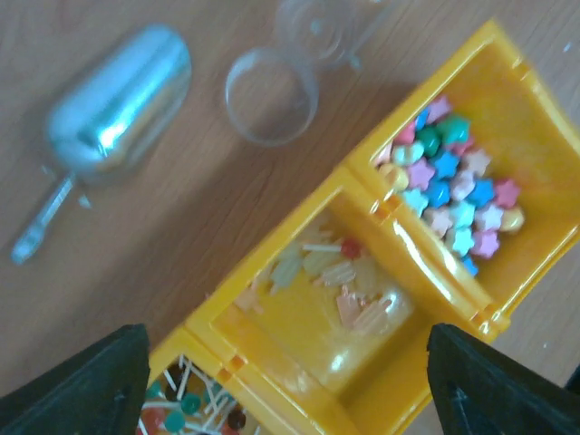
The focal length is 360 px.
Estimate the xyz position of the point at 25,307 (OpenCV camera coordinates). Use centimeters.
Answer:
(-17.9, 6.1, 24.1)

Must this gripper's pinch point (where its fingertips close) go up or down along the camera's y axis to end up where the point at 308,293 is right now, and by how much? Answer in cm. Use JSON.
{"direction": "down", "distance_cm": 2.2}

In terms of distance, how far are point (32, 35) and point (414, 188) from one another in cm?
28.0

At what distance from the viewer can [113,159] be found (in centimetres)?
22.4

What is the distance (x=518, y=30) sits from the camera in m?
0.285

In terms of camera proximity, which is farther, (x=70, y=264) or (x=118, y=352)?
(x=70, y=264)

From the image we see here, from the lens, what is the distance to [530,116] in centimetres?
21.8

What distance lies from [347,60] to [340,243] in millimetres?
138

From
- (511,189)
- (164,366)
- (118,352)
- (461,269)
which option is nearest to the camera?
(118,352)

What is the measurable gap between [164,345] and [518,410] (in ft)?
0.533

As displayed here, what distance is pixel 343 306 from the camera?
0.277 metres

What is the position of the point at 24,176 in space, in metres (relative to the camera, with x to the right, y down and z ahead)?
(-0.175, -0.029, 0.235)

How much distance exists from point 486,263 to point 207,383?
23.1 centimetres

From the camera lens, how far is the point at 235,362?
18.8 cm

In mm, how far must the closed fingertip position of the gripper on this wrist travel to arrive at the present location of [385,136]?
138

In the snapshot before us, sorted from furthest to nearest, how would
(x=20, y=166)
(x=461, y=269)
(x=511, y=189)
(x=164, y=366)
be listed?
(x=511, y=189) → (x=20, y=166) → (x=461, y=269) → (x=164, y=366)

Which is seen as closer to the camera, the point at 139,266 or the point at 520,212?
the point at 139,266

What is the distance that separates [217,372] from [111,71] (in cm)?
19.1

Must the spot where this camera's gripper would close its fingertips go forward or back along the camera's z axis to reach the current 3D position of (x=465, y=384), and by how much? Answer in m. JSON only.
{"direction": "back", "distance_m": 0.020}

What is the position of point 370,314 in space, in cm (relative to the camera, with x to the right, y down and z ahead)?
(6.6, 7.5, 28.1)

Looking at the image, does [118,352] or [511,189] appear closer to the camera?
[118,352]

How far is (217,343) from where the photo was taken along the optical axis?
0.610ft

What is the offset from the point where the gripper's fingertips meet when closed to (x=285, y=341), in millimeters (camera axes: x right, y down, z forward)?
(-2, 58, 175)

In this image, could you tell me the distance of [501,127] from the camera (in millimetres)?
241

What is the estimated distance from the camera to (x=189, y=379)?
0.257 m

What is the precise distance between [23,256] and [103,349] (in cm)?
21.0

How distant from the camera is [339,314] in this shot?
277 mm
